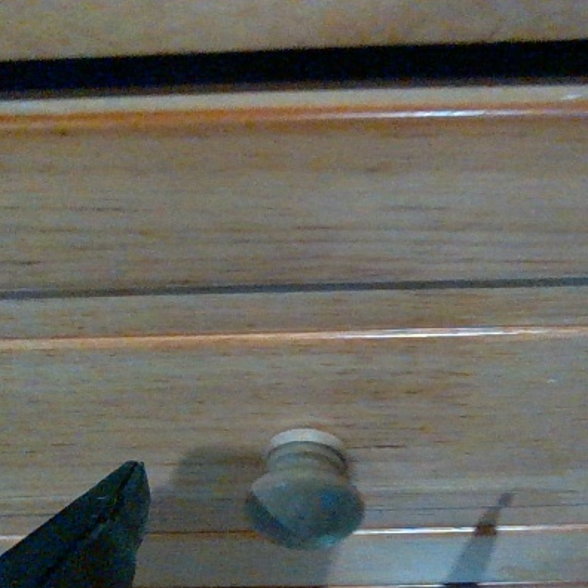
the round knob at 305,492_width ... 2.2 cm
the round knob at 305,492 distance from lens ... 11.7 cm
